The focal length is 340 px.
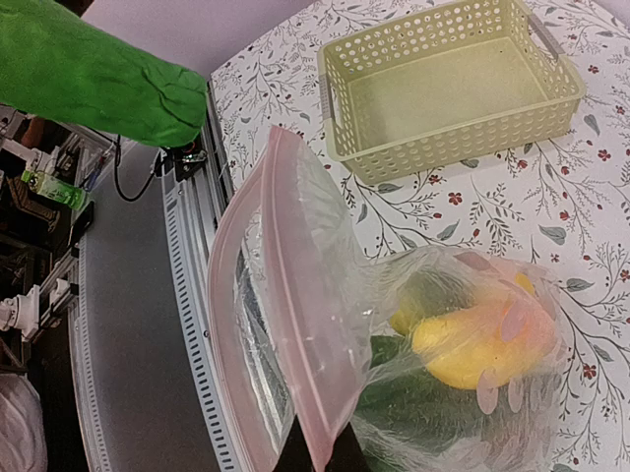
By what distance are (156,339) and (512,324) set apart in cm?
52.1

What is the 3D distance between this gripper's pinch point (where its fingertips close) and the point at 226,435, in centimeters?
39.3

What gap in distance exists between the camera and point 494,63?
15.05 inches

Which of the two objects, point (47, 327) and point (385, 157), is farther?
point (47, 327)

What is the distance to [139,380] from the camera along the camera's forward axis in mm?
500

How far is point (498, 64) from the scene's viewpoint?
1.244 feet

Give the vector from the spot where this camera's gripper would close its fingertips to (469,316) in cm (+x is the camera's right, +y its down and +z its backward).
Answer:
(10.3, 0.3, -11.5)

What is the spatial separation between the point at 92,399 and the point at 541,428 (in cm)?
79.1

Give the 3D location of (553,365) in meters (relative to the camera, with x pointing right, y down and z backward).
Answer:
(0.229, 0.126, -0.250)

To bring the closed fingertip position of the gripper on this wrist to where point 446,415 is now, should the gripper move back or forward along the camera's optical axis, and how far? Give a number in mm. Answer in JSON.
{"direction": "forward", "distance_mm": 132}

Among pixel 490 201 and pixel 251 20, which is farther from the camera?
pixel 251 20

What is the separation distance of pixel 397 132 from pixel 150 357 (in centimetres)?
52.8

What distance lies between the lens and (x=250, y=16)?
2.148 feet

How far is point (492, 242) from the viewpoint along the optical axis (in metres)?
0.326

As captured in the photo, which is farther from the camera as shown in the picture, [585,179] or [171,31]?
[171,31]

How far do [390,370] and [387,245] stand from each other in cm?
17.9

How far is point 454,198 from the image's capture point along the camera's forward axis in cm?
36.1

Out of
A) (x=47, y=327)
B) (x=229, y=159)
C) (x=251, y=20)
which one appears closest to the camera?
(x=229, y=159)

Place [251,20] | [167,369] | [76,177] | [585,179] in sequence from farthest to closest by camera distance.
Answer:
[76,177], [251,20], [167,369], [585,179]

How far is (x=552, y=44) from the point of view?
26.8 cm

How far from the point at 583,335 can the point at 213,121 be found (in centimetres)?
68.2

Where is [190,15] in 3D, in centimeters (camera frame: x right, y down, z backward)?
(-27.9, -48.7, -60.1)

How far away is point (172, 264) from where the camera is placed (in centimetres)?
54.0

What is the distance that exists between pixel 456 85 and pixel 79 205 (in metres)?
0.976

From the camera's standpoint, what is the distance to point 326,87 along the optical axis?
1.280 ft

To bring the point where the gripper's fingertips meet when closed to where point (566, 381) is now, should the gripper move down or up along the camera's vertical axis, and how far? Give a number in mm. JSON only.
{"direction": "down", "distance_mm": 93}

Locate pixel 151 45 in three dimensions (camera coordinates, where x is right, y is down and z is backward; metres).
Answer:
(-0.380, -0.434, -0.625)
